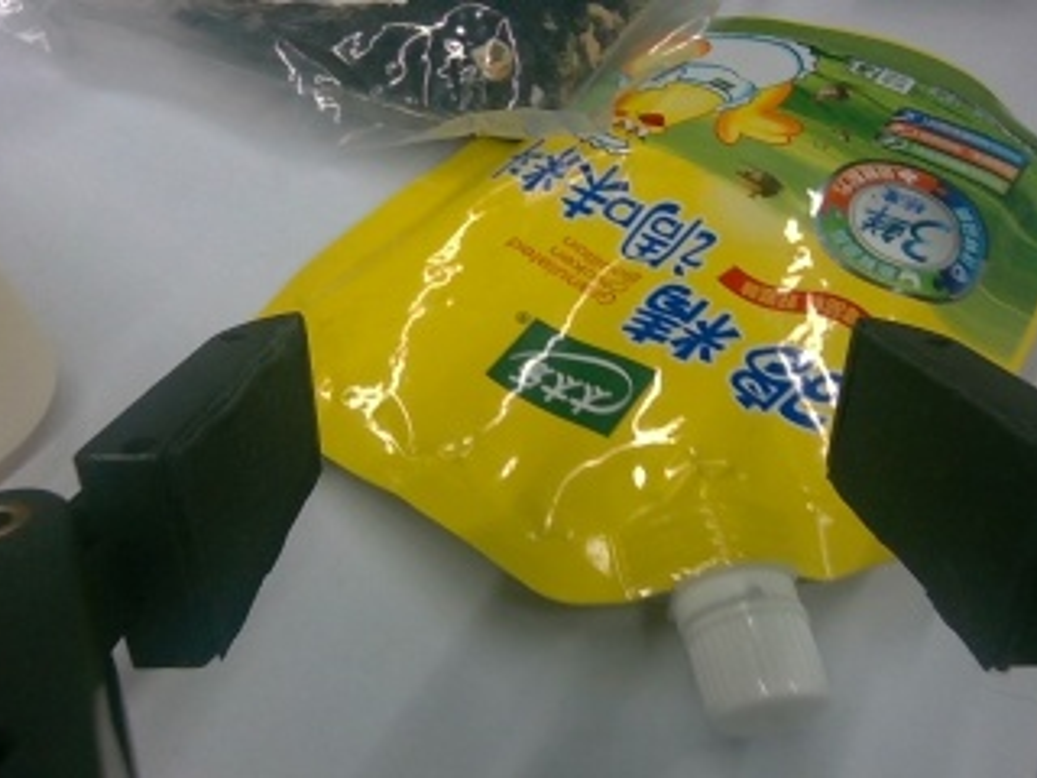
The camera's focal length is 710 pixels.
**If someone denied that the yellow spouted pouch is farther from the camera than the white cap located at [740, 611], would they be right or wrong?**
wrong

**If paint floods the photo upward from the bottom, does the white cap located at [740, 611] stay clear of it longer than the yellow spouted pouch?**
no

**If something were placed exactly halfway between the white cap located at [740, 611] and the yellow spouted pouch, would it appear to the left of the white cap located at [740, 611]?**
yes

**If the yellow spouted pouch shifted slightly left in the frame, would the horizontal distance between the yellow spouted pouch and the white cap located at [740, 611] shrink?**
no

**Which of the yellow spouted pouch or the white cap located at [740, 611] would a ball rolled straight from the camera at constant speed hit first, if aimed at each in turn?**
the white cap

